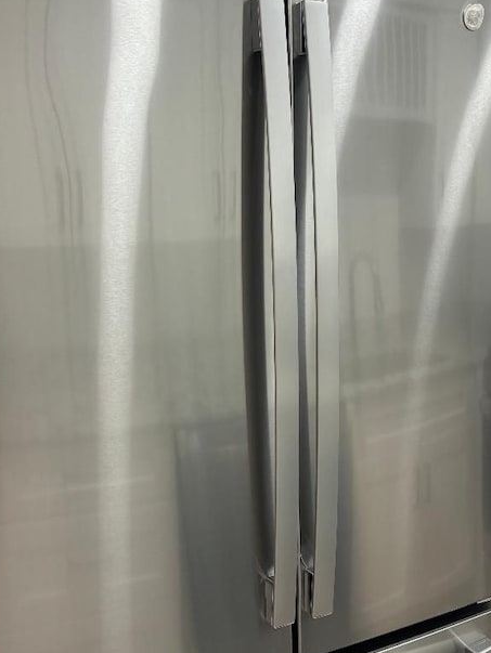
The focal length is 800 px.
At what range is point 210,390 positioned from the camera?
1.11 metres

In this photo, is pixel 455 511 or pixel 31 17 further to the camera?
pixel 455 511

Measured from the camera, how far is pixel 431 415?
130 cm

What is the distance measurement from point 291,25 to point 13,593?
2.77 feet

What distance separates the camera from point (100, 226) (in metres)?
1.01

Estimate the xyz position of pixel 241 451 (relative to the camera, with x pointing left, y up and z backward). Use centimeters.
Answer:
(1, -18, -114)

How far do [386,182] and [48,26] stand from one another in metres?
0.53

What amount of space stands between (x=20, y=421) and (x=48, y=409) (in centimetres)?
4

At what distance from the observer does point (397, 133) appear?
1.20 m

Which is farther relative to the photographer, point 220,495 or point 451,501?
point 451,501

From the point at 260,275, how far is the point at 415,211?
290 millimetres

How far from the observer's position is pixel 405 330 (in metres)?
1.25

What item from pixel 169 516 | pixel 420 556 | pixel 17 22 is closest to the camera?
pixel 17 22

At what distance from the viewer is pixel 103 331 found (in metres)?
1.03

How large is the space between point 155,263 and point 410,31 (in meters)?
0.52

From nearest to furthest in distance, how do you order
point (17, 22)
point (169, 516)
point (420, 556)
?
point (17, 22), point (169, 516), point (420, 556)

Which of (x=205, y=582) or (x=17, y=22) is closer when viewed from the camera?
(x=17, y=22)

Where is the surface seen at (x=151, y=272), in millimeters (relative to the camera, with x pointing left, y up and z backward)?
(123, 71, -1045)

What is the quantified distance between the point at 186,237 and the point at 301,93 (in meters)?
0.26

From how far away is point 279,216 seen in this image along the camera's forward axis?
1081 mm

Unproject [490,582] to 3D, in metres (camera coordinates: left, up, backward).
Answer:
(-0.44, -0.46, -1.45)

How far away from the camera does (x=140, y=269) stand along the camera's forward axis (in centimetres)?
104

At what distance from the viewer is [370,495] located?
1.27 m
